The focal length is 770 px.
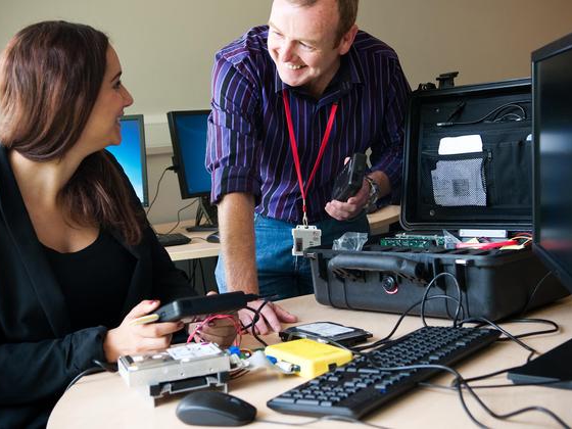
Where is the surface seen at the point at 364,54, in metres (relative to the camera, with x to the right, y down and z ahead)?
(0.22, -0.44, 2.13)

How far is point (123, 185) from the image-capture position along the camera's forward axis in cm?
185

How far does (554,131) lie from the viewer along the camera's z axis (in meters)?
1.20

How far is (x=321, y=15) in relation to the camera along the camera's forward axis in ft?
5.93

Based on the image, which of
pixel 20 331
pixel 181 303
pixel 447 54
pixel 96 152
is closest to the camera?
pixel 181 303

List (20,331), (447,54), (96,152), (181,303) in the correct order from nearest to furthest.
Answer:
(181,303), (20,331), (96,152), (447,54)

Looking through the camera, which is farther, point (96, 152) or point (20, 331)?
point (96, 152)

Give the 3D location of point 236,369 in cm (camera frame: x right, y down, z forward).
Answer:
(-8, 25, 125)

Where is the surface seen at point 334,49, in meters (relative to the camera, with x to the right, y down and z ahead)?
(0.12, -0.41, 1.93)

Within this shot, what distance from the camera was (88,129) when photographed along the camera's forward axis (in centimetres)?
162

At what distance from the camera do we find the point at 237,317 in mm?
1541

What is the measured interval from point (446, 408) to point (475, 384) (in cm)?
10

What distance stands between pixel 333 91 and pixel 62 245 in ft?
2.68

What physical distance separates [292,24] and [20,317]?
87cm

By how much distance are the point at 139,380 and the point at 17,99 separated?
716mm

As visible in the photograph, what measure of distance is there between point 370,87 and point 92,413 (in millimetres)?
1264

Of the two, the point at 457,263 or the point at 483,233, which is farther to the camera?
the point at 483,233

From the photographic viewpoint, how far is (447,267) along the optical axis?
153cm

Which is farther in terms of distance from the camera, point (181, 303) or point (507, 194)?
point (507, 194)

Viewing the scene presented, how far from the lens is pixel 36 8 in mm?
3344

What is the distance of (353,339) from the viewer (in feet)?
4.64

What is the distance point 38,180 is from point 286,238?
695 mm

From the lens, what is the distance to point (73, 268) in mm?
1632
